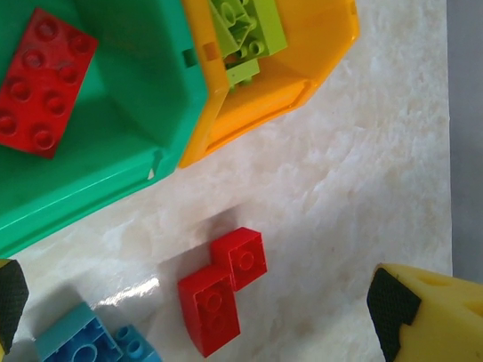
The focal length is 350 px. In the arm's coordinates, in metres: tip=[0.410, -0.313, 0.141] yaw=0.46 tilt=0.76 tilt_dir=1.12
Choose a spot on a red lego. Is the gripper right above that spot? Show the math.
Red lego: at (39, 83)
Going straight down, the gripper lands at: (84, 221)
Error right in the image: about -0.016 m
Error up in the image: about 0.064 m
Image right, in the arm's axes = (cos(yaw), sin(yaw)) = (cos(0.46), sin(0.46)) = (0.896, 0.444)
Image up, in the arm's axes = (-sin(yaw), cos(yaw)) = (-0.444, 0.896)
Move = error right * image right + error up * image up = -0.016 * (0.896, 0.444) + 0.064 * (-0.444, 0.896) = (-0.043, 0.050) m
New position = tip + move = (0.410, -0.313) + (-0.043, 0.050) = (0.367, -0.263) m
Distance to move = sqrt((-0.043)^2 + 0.050^2) = 0.066 m
Lined up (within 0.02 m)? 0.066 >= 0.02, so no
